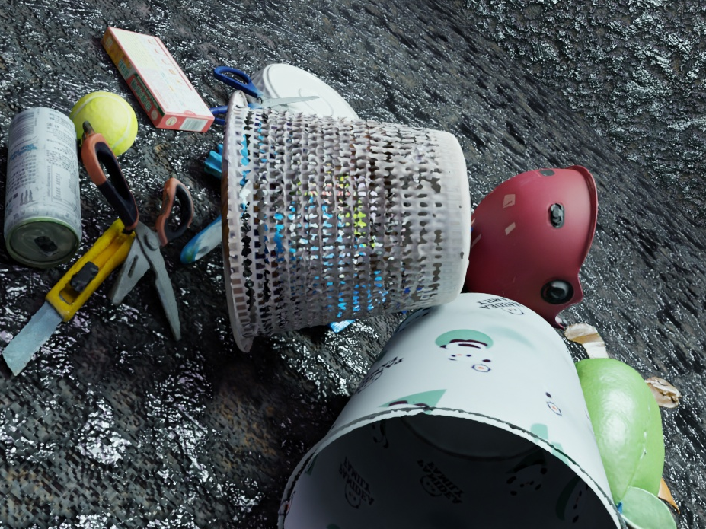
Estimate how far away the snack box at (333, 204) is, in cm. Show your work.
Opposite edges: (355, 176), (356, 255)
Actual size across the line of sight ≈ 10.0 cm
Size in the image = √((356 - 355)² + (255 - 176)²) = 79 px
Focal length ≈ 700 px
Depth = focal length × actual size / size in the image = 700 × 10.0 / 79 = 88.6 cm
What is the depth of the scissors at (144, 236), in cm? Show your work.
Opposite edges: (86, 122), (178, 338)
Actual size across the line of sight ≈ 21.7 cm
Size in the image = √((178 - 86)² + (338 - 122)²) = 235 px
Depth = focal length × actual size / size in the image = 700 × 21.7 / 235 = 64.6 cm
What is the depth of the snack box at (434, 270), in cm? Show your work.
Opposite edges: (429, 220), (428, 306)
Actual size across the line of sight ≈ 11.1 cm
Size in the image = √((429 - 428)² + (306 - 220)²) = 86 px
Depth = focal length × actual size / size in the image = 700 × 11.1 / 86 = 90.3 cm
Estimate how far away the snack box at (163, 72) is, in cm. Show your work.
Opposite edges: (119, 28), (191, 131)
Actual size across the line of sight ≈ 15.4 cm
Size in the image = √((191 - 119)² + (131 - 28)²) = 126 px
Depth = focal length × actual size / size in the image = 700 × 15.4 / 126 = 85.6 cm
